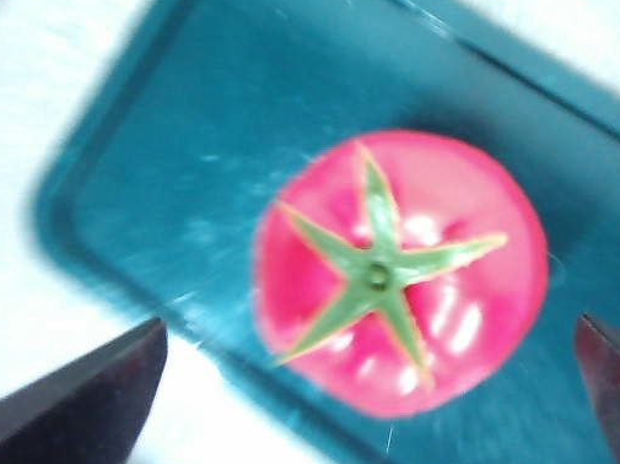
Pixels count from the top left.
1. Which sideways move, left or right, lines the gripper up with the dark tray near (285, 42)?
left
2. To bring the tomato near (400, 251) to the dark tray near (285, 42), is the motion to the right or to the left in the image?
left
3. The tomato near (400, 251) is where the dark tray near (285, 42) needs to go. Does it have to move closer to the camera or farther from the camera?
closer
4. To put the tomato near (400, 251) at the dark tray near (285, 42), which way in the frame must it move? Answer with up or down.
up
